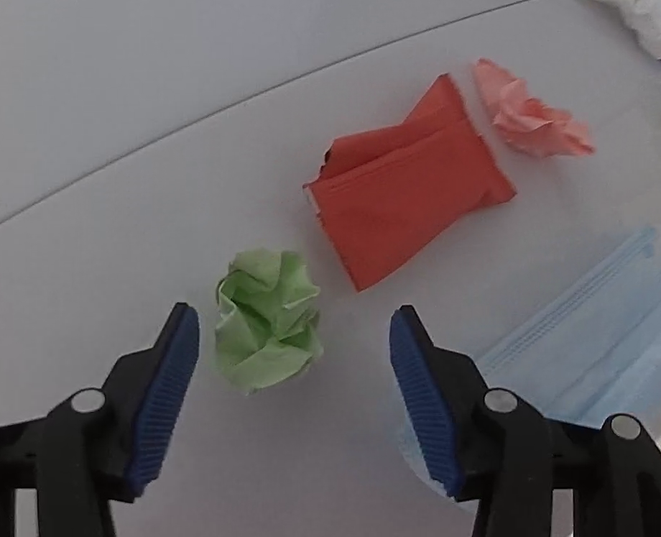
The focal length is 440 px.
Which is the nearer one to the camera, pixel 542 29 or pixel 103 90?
pixel 103 90

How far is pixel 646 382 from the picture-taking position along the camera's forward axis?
148 mm

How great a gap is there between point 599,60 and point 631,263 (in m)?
0.118

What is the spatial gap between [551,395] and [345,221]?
0.113 meters

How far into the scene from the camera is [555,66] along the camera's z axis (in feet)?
0.629

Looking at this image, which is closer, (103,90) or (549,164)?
(103,90)

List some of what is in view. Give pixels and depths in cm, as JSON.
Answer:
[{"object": "red folded paper", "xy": [401, 190], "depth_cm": 14.3}, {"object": "blue face mask", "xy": [603, 341], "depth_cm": 17.0}, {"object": "crumpled green paper", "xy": [269, 319], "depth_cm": 13.0}, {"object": "pink wad", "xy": [531, 111], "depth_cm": 16.4}]

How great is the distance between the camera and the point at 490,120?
17.7 centimetres

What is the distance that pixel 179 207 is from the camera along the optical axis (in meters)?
0.149

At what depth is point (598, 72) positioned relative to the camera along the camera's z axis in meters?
0.198

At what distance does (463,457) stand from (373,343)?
8.3cm

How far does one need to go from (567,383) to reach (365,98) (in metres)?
0.146

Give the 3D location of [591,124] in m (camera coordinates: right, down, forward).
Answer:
(0.136, -0.069, 0.191)

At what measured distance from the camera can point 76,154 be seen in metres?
0.143

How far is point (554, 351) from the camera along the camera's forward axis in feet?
0.545

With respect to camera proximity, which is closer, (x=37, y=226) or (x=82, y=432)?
(x=82, y=432)

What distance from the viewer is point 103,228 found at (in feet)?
0.468

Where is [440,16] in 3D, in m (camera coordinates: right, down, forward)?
(0.055, -0.117, 0.181)
